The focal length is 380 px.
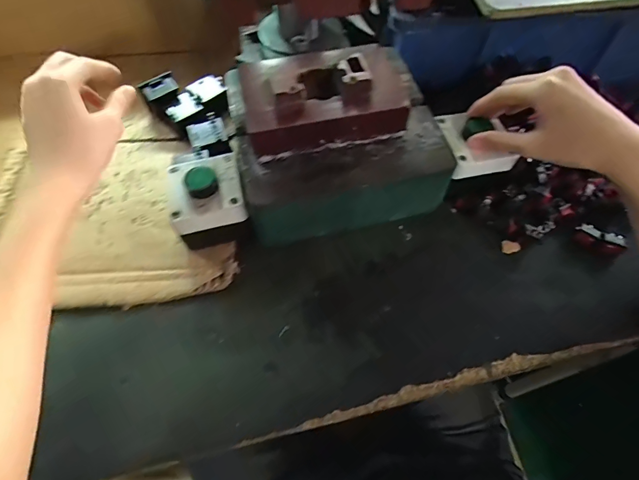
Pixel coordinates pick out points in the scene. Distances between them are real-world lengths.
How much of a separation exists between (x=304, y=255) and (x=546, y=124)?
0.762 ft

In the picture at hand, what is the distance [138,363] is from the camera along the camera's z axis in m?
0.31

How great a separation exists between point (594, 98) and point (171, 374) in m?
0.40

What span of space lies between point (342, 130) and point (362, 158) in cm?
3.0

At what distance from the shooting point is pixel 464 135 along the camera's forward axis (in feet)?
1.22

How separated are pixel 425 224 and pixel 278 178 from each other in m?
0.16

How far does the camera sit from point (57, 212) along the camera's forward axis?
0.26 m

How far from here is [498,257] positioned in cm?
36.9

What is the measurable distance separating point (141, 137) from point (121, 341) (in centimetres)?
24.4

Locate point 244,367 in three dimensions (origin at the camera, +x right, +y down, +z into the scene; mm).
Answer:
(-64, 108, 325)

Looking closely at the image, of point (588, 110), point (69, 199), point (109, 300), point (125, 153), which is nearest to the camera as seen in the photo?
point (69, 199)

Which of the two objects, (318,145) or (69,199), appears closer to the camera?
(69,199)

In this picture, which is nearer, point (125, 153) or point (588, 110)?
point (588, 110)

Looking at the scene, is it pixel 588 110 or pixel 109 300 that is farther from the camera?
pixel 109 300

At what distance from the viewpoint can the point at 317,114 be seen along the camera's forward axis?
1.076 feet

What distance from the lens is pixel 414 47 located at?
1.537ft

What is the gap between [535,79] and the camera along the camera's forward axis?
312 millimetres

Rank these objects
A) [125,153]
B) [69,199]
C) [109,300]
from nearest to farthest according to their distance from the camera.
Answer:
[69,199] < [109,300] < [125,153]

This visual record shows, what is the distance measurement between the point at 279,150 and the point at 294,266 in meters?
0.11

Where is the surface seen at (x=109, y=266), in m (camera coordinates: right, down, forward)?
(-0.195, 0.025, 0.357)

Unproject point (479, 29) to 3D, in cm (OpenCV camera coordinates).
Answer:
(17.1, -22.5, 41.0)

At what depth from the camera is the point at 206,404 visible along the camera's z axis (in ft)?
1.02

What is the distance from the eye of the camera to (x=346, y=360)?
1.054 ft
